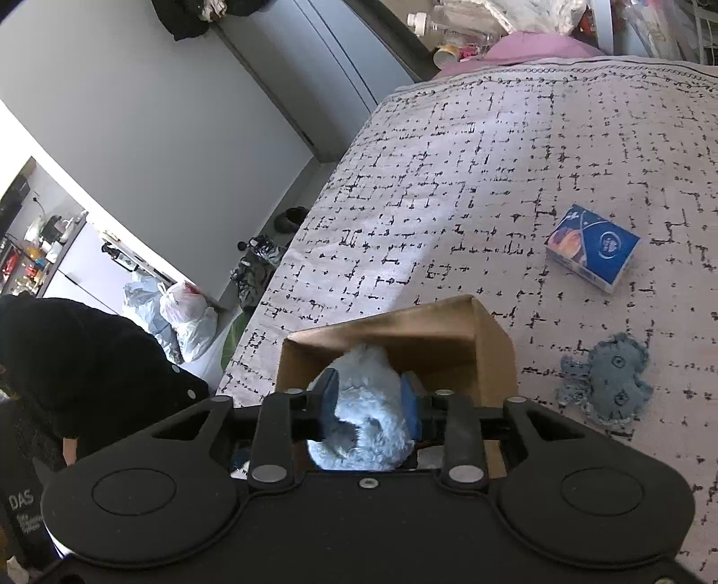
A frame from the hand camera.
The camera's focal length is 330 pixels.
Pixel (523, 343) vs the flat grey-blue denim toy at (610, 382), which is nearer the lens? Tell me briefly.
The flat grey-blue denim toy at (610, 382) is nearer the lens.
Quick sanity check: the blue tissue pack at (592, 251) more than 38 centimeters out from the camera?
No
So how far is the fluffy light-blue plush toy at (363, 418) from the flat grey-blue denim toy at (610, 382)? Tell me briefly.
I'd say 16.6 centimeters.
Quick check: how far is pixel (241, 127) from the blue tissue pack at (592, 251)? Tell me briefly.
approx 151.3 centimeters
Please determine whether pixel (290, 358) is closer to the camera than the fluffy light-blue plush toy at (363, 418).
No
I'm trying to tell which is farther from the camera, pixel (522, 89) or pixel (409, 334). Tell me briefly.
Pixel (522, 89) is the farther one.
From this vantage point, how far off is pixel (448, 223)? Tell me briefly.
I'd estimate 35.5 centimeters.
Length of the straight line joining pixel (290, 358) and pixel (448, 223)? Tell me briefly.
About 22.1 centimeters apart.
